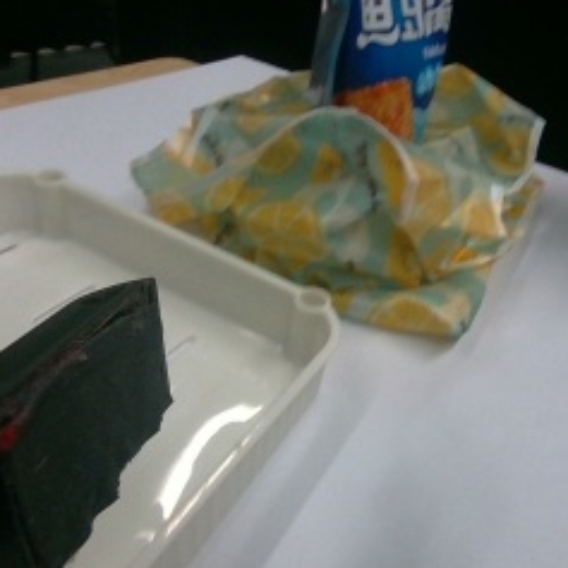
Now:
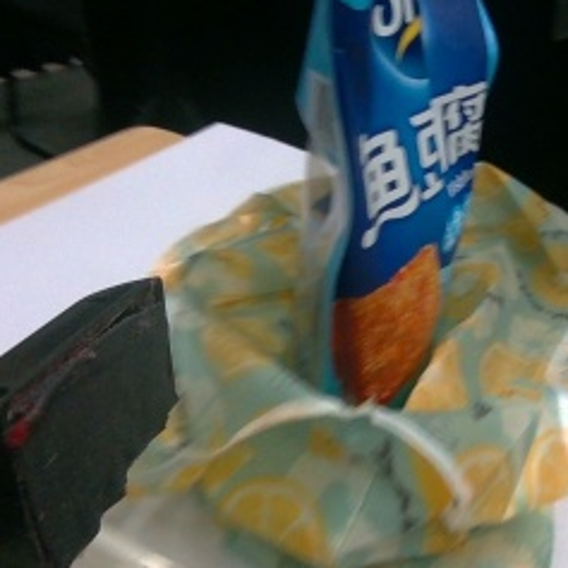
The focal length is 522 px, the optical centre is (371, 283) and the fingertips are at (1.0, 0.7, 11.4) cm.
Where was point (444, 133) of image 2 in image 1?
[422, 7]
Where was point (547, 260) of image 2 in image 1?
[504, 143]
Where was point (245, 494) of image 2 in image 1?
[263, 208]
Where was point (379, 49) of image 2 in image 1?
out of view
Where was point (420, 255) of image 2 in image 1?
[398, 82]
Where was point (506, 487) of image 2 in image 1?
[445, 204]
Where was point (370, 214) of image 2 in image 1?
[363, 26]
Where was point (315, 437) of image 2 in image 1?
[317, 169]
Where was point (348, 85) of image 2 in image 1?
out of view
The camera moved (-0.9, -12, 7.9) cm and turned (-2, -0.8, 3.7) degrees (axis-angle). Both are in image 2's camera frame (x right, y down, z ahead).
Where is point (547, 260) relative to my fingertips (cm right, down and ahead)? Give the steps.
Match in image 1: (504, 143)
Lens distortion: small
With the camera's turn undone = (504, 143) rotated by (2, 0.8, -3.7) degrees = (503, 114)
Disparity in y = 114 − 260 = -146 px
Pixels from centre = 114 − 283 = -169 px
Depth = (focal length × move down − pixels from centre × move ahead) ÷ disparity = (522 × (-12) − (-169) × 7.9) ÷ (-146) = (-6264 − (-1335.1)) ÷ (-146) = -4928.9 ÷ (-146) = 33.8 cm
Right of the camera = (x − centre x) × depth ÷ focal length = (547 − 371) × 33.8 ÷ 522 = 11.4 cm
Down from the camera = (y − centre y) × depth ÷ focal length = (260 − 283) × 33.8 ÷ 522 = -1.5 cm
From the fingertips = (right, down, depth) − fingertips = (11.4, -1.5, 33.8) − (1.0, 0.7, 11.4) = (10.4, -2.2, 22.4) cm
If I closed now, would that point be between the fingertips? no
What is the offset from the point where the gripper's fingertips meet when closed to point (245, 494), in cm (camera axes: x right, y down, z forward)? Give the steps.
Match in image 1: (263, 208)
Lens distortion: small
With the camera's turn undone = (263, 208) rotated by (2, 0.8, -3.7) degrees = (265, 196)
Disparity in y = 196 − 494 = -298 px
Pixels from centre = 196 − 283 = -87 px
Depth = (focal length × move down − pixels from centre × move ahead) ÷ disparity = (522 × (-12) − (-87) × 7.9) ÷ (-298) = (-6264 − (-687.3)) ÷ (-298) = -5576.7 ÷ (-298) = 18.7 cm
Right of the camera = (x − centre x) × depth ÷ focal length = (245 − 371) × 18.7 ÷ 522 = -4.5 cm
Down from the camera = (y − centre y) × depth ÷ focal length = (494 − 283) × 18.7 ÷ 522 = 7.6 cm
From the fingertips = (right, down, depth) − fingertips = (-4.5, 7.6, 18.7) − (1.0, 0.7, 11.4) = (-5.5, 6.9, 7.3) cm
If I closed now, would that point be between the fingertips? no
